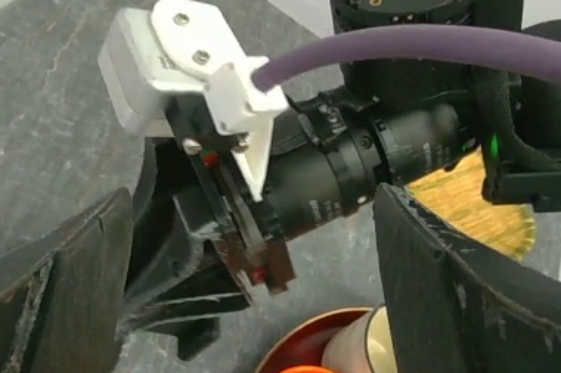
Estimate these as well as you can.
(1) Is the white cup at pixel (360, 353) less than 80 cm away from the gripper tips or not? (yes/no)
Solution: yes
